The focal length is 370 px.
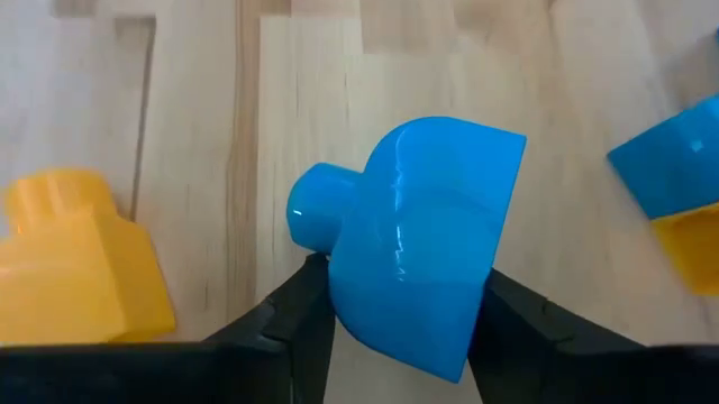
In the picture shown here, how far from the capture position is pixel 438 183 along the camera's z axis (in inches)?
3.37

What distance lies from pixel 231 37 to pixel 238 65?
14 mm

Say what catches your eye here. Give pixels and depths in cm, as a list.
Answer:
- blue block (418, 241): 8.4 cm

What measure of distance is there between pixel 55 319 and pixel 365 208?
83mm

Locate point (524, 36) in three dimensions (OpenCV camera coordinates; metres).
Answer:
(0.073, -0.077, 0.164)

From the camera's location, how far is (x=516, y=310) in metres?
0.070

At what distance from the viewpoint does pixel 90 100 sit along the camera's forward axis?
14.1 centimetres

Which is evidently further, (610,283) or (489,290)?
(610,283)

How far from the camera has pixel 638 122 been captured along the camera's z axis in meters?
0.156

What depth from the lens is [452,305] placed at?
8.1cm

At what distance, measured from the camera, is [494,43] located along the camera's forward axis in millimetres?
162

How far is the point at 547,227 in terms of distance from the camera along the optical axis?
0.140m

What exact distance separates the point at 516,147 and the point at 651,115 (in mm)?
115

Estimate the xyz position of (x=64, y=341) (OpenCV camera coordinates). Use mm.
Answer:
(-74, 34, 90)

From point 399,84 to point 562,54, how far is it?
0.077 m

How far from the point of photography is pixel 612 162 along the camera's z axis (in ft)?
0.487

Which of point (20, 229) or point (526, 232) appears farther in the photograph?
point (526, 232)

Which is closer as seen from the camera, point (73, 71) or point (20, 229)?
point (20, 229)
